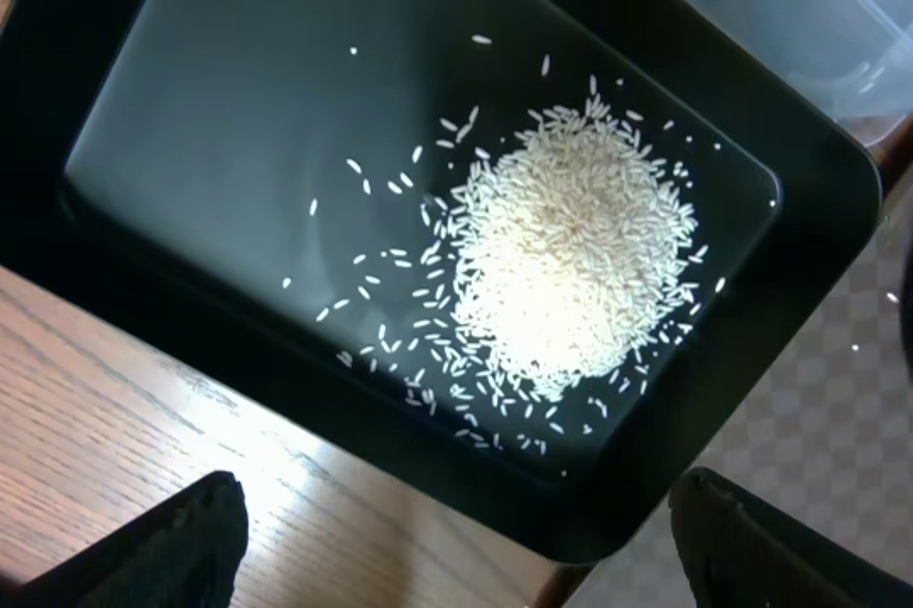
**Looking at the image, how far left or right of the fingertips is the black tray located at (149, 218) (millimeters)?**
I need to move sideways to line up with the black tray located at (149, 218), and the move is 118 mm left.

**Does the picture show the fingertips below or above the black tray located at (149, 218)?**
The fingertips appear below the black tray located at (149, 218) in the picture.

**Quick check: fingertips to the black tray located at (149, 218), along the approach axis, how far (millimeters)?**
Moving straight along its axis, the tool tip reaches the level of the black tray located at (149, 218) after 133 mm.

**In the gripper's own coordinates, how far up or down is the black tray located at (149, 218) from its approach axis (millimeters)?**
On the wrist cam picture, the black tray located at (149, 218) is away from where the fingers aim, vertically, by 9 mm up.

